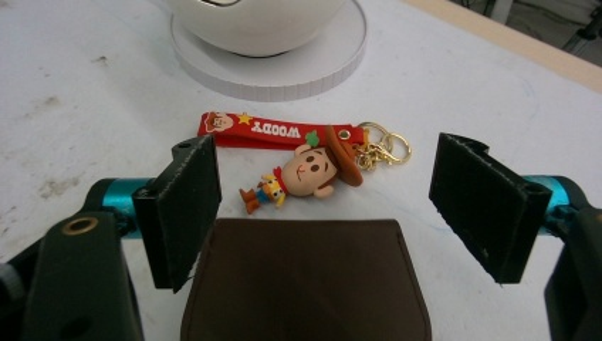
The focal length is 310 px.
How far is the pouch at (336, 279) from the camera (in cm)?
13.9
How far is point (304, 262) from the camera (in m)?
0.14
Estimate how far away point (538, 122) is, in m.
0.23
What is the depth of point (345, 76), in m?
0.24
